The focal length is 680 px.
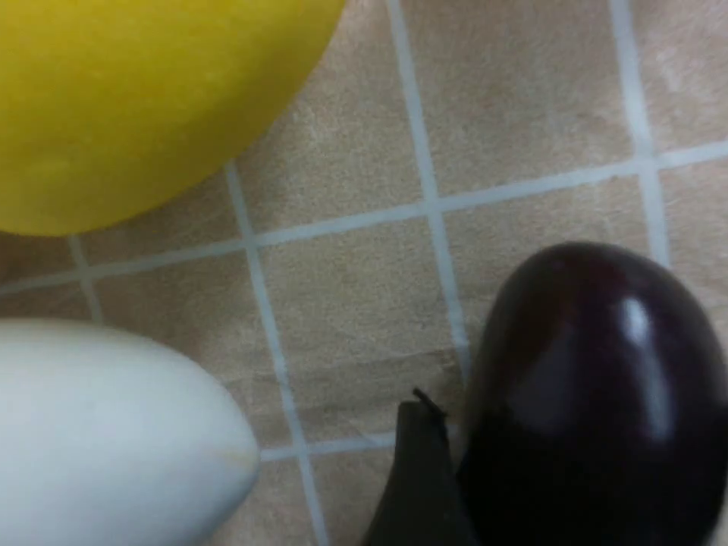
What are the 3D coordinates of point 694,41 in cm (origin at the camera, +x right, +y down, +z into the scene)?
(6.2, -4.3, 13.3)

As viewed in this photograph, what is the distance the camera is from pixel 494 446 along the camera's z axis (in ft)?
0.400

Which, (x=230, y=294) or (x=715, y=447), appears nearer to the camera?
(x=715, y=447)

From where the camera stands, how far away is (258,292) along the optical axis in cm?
15.4

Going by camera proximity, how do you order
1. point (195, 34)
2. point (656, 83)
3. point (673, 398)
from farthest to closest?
point (656, 83), point (673, 398), point (195, 34)

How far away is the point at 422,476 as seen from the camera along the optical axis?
95mm

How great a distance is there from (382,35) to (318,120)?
2.1 cm

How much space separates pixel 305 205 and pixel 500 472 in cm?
6.8

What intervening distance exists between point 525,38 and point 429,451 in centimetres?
8.3

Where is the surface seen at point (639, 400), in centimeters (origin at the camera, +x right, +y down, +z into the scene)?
(4.3, 2.0, 11.0)

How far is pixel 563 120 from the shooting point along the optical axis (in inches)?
5.45

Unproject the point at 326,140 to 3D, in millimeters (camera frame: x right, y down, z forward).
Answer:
(-8, -28, 146)

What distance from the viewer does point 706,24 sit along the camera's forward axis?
0.132 metres

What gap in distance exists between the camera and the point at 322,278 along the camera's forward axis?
0.151m

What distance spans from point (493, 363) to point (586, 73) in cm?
6.0

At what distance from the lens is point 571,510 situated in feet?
0.370

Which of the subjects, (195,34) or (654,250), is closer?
(195,34)

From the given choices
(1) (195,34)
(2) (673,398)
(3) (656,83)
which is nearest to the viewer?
(1) (195,34)

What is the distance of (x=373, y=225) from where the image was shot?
5.80 inches

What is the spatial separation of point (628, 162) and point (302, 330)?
0.076 metres

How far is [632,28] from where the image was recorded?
0.440 ft

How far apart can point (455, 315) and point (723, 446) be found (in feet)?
0.178

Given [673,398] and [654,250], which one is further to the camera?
[654,250]
